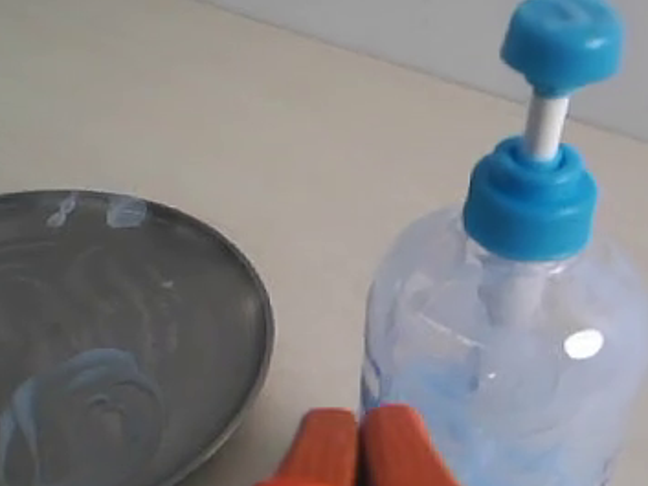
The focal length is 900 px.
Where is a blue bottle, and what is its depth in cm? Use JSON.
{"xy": [507, 353], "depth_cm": 25.4}
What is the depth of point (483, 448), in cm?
26.2
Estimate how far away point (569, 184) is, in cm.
24.2
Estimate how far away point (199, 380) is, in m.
0.472
